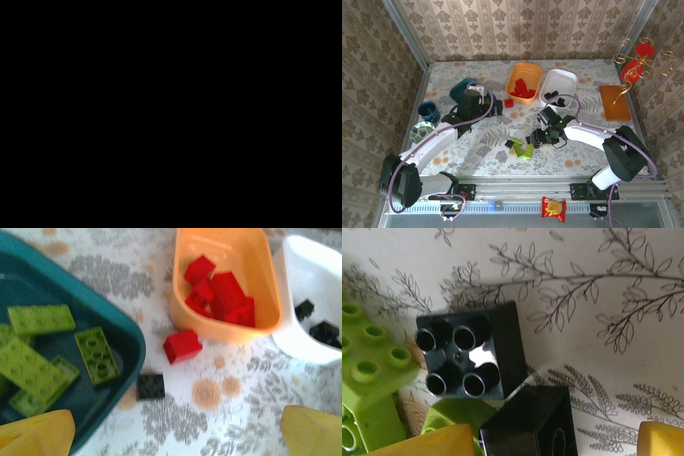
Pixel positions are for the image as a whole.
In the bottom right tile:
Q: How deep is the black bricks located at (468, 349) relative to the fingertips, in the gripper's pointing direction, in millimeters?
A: 15 mm.
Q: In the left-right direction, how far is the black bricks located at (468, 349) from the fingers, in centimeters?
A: 2.8 cm left.
